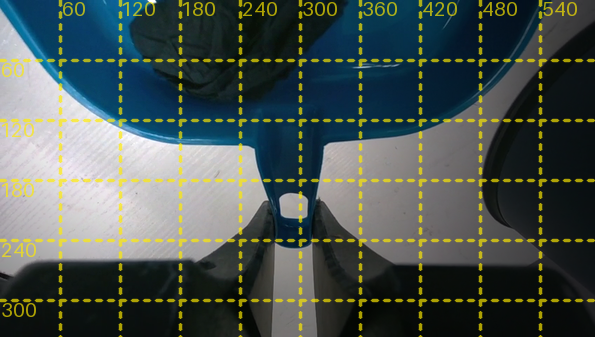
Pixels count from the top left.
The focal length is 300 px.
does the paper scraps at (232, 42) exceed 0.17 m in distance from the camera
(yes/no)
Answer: no
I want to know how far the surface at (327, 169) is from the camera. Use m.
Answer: 0.236 m
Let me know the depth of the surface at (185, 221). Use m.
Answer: 0.234 m
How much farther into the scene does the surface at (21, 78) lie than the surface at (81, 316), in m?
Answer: 0.132 m
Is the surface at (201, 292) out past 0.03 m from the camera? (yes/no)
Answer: yes
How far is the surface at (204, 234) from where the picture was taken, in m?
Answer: 0.245 m
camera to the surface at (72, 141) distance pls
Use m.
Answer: 0.185 m
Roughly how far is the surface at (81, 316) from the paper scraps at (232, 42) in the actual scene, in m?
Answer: 0.081 m
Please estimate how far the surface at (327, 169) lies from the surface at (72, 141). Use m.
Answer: 0.170 m
